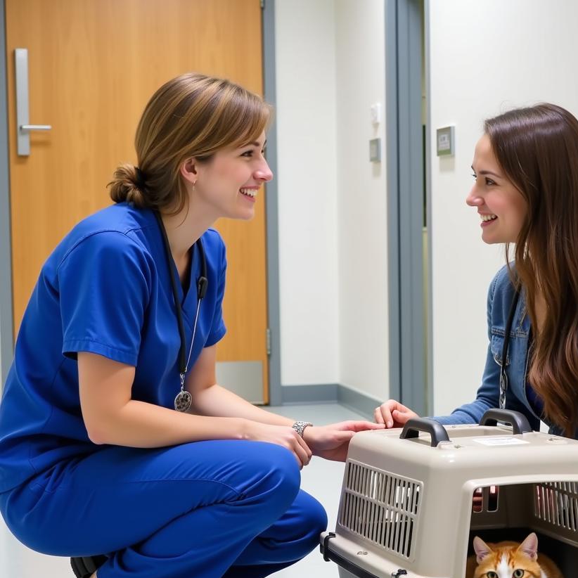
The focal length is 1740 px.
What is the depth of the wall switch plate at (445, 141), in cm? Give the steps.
Edge pixels: (445, 126), (445, 156)
Real size ≈ 6.7 cm
Size in the image = 156 − 126 = 30 px
Distance from the camera = focal length × real size ÷ size in the image = 1740 × 6.7 ÷ 30 = 388.6 cm
